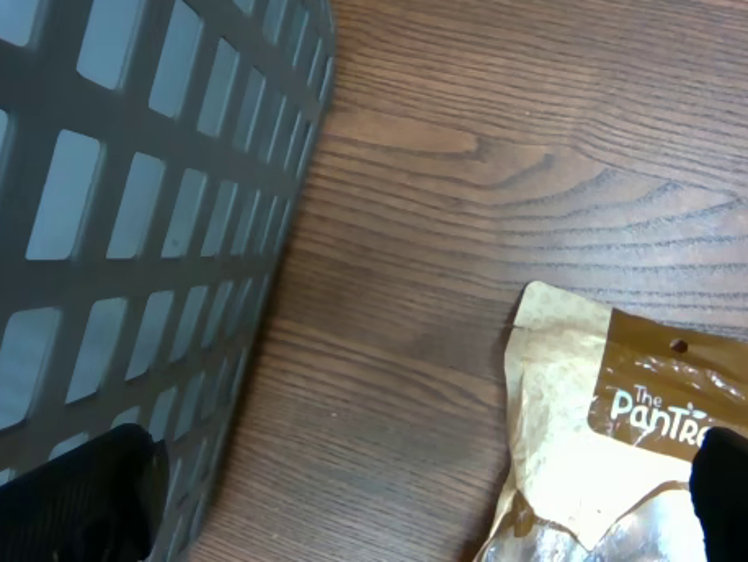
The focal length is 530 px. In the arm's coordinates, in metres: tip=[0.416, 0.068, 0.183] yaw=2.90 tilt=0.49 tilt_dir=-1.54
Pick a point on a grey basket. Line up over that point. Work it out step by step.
Grey basket: at (110, 97)
Spot straight below the gripper: (459, 340)
Offset right in the picture ≈ -0.067 m
Offset up in the picture ≈ 0.070 m
Picture right, in the arm's axes = (cos(yaw), sin(yaw)) = (cos(2.90), sin(2.90)) = (-0.971, 0.239)
Picture up, in the arm's axes = (-sin(yaw), cos(yaw)) = (-0.239, -0.971)
Move = offset right * picture right + offset up * picture up = -0.067 * (-0.971, 0.239) + 0.070 * (-0.239, -0.971) = (0.048, -0.084) m
New position = tip + move = (0.416, 0.068) + (0.048, -0.084) = (0.464, -0.016) m
Distance to move = sqrt(0.048^2 + (-0.084)^2) = 0.097 m
Lined up before the move (within 0.02 m)? 0.097 >= 0.02, so no
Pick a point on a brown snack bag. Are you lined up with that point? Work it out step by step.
Brown snack bag: at (626, 383)
Spot straight below the gripper: (459, 340)
Offset right in the picture ≈ 0.078 m
Offset up in the picture ≈ -0.015 m
Picture right, in the arm's axes = (cos(yaw), sin(yaw)) = (cos(2.90), sin(2.90)) = (-0.971, 0.239)
Picture up, in the arm's axes = (-sin(yaw), cos(yaw)) = (-0.239, -0.971)
Move = offset right * picture right + offset up * picture up = 0.078 * (-0.971, 0.239) + (-0.015) * (-0.239, -0.971) = (-0.072, 0.033) m
New position = tip + move = (0.416, 0.068) + (-0.072, 0.033) = (0.344, 0.101) m
Distance to move = sqrt((-0.072)^2 + 0.033^2) = 0.079 m
Lined up (within 0.02 m)? 0.079 >= 0.02, so no
